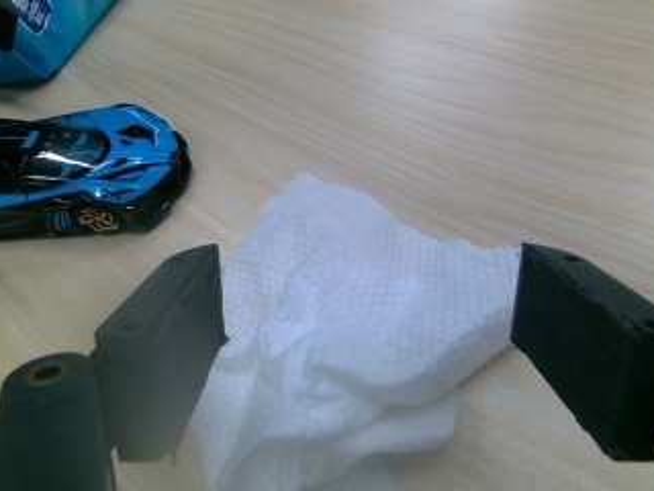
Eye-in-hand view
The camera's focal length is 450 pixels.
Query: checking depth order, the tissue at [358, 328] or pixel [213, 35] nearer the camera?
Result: the tissue at [358, 328]
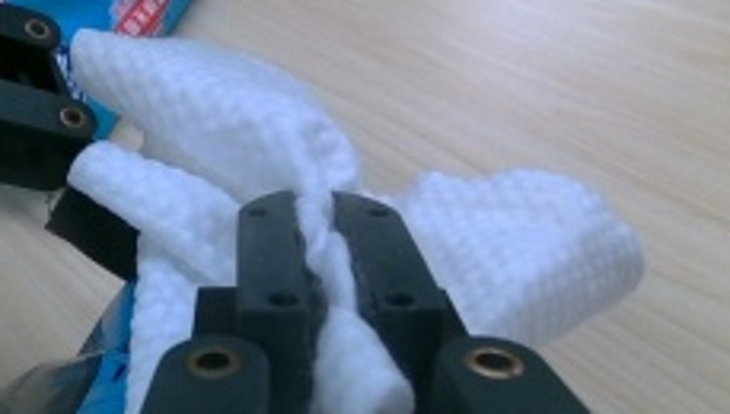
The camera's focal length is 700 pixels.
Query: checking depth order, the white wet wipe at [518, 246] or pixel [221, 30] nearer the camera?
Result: the white wet wipe at [518, 246]
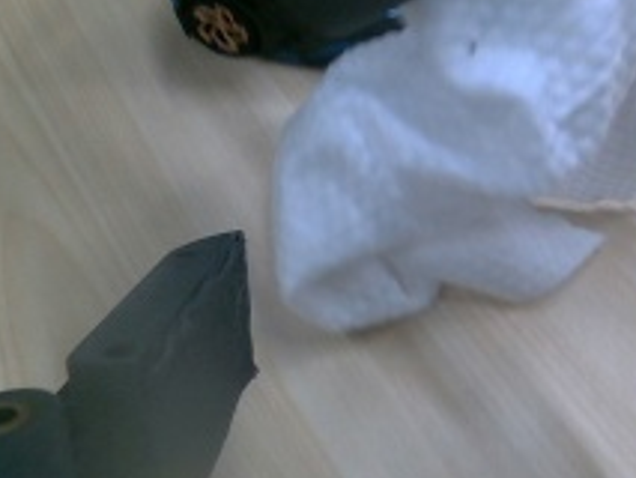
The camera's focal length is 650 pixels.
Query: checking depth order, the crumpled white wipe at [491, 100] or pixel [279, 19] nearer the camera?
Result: the crumpled white wipe at [491, 100]
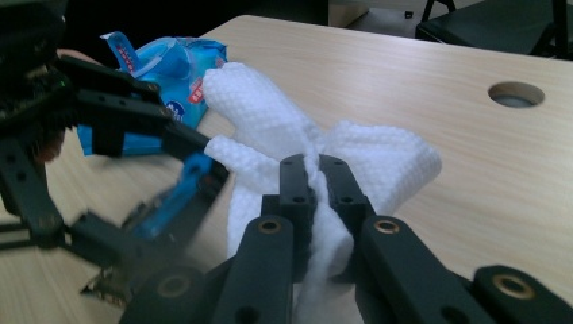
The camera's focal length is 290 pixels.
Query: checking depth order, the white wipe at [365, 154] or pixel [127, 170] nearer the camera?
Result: the white wipe at [365, 154]
